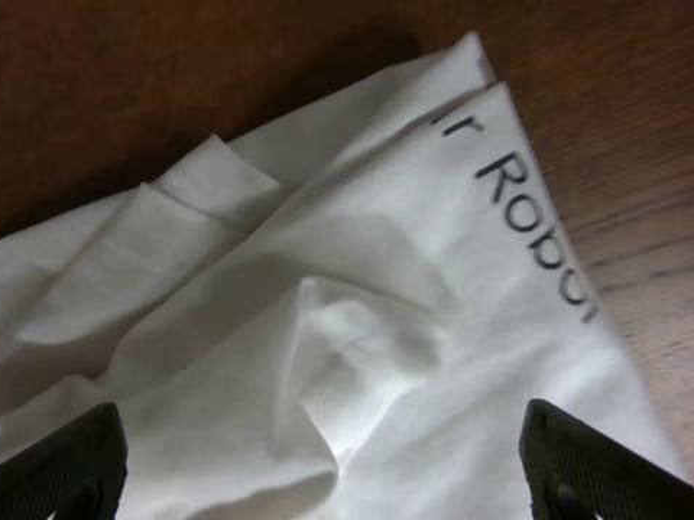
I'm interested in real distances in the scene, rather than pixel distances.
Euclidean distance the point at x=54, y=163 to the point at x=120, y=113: 27 mm
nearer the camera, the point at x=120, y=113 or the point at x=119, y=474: the point at x=119, y=474
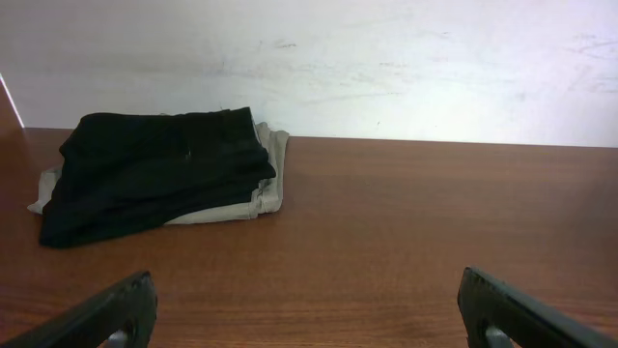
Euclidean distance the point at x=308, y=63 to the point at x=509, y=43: 365 mm
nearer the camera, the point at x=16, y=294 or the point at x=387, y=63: the point at x=16, y=294
